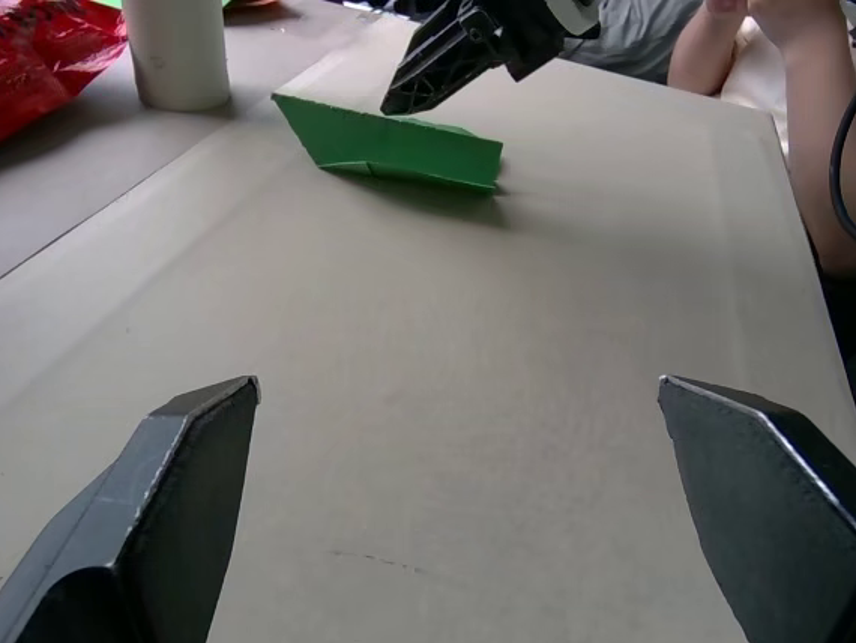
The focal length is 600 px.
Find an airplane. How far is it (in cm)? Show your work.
Location: (386, 143)
Opposite edges: (290, 125), (499, 173)
Apparent size = √((499 - 290)² + (173 - 125)²) = 214 px
Physical size ≈ 12.9 cm
Depth = focal length × physical size / apparent size = 600 × 12.9 / 214 = 36.2 cm
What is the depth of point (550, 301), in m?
0.297
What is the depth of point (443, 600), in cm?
18.8
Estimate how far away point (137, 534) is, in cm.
6.0
